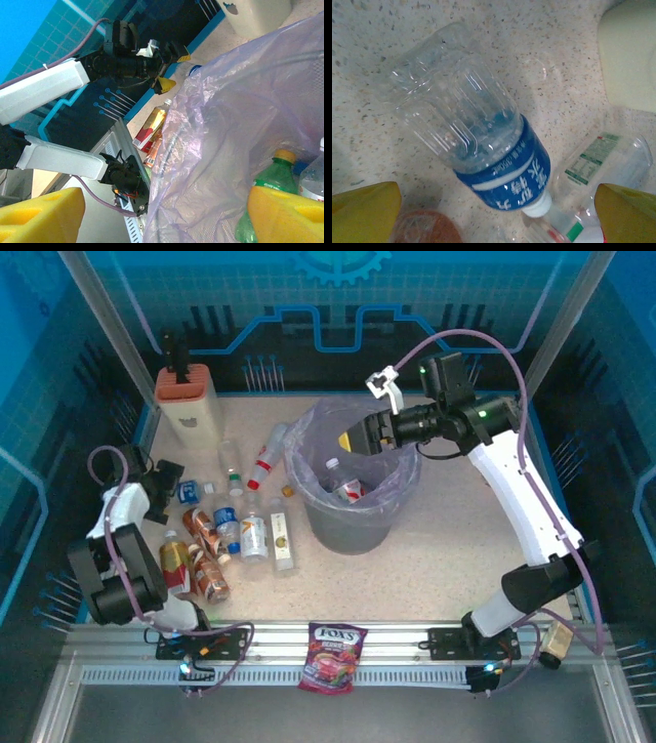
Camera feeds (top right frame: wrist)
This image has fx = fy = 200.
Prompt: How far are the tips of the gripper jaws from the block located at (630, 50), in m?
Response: 0.200

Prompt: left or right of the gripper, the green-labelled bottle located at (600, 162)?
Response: right

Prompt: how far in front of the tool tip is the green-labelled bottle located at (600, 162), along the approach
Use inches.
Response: 3.9

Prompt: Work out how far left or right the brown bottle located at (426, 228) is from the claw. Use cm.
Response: 5.1 left

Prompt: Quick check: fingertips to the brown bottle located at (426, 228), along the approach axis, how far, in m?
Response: 0.022

